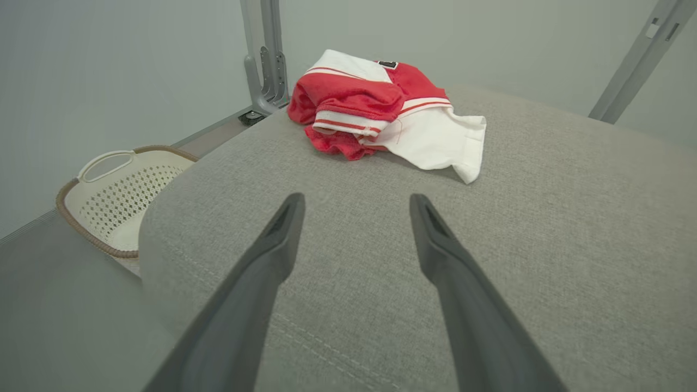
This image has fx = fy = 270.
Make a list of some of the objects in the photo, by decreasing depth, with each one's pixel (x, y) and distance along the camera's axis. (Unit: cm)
1. white plastic laundry basket: [108, 209], 57.7 cm
2. red and white jacket: [355, 108], 24.3 cm

